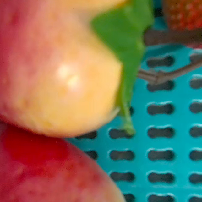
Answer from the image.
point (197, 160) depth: 0.099 m
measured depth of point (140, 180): 0.097 m
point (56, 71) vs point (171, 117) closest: point (56, 71)
